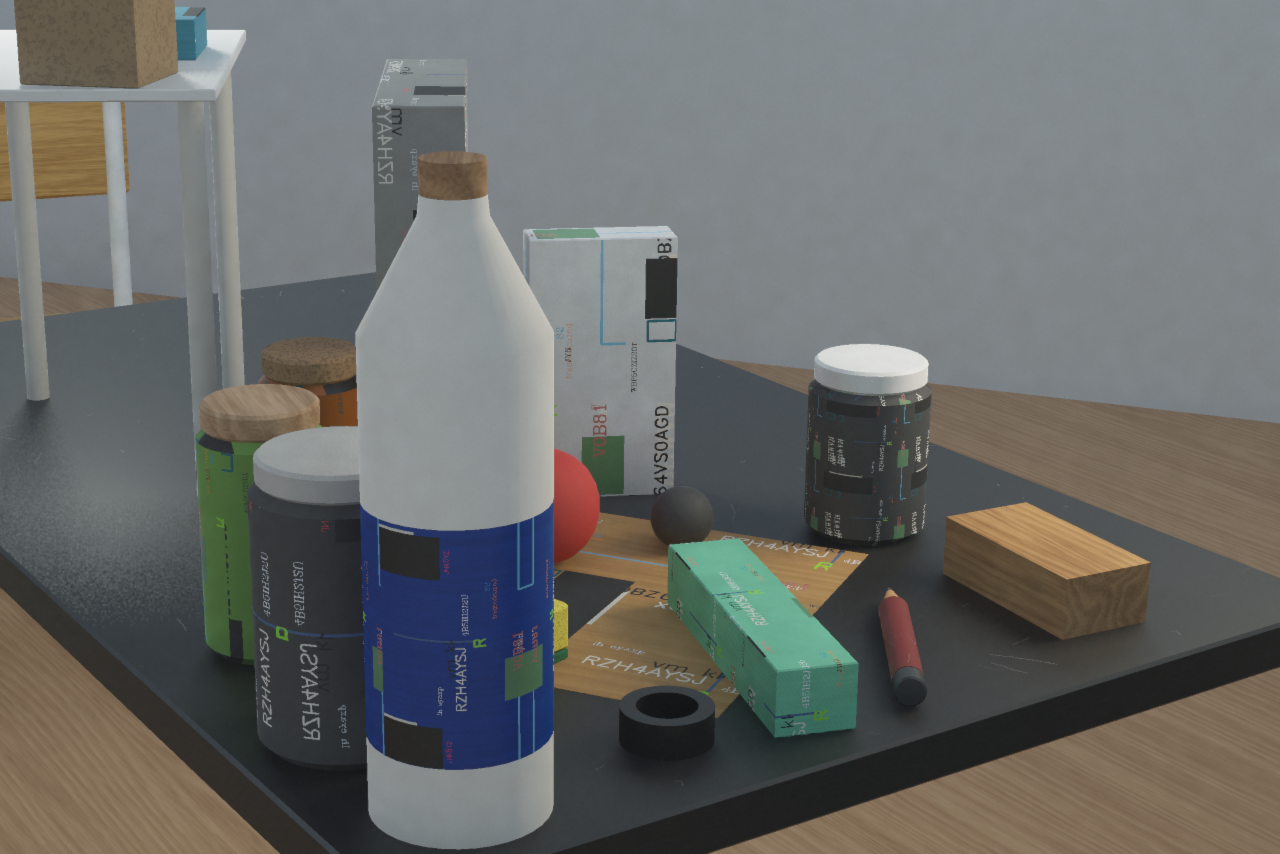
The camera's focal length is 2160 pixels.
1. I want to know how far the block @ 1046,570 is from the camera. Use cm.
approximately 123.4 cm
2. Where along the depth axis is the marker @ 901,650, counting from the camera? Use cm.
approximately 116.8 cm
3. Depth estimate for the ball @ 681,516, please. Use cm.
approximately 133.8 cm
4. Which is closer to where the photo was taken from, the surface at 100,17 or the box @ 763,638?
the box @ 763,638
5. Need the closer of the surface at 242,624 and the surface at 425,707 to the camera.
the surface at 425,707
